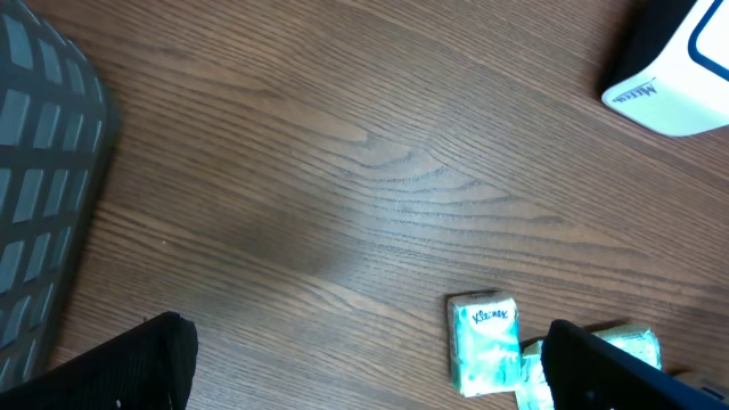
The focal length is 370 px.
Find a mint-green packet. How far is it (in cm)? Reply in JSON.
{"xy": [482, 312], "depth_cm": 28.5}
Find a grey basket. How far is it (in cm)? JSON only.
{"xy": [59, 117], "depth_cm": 18.4}
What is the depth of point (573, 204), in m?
0.321
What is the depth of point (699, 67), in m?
0.256
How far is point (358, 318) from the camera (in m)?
0.300
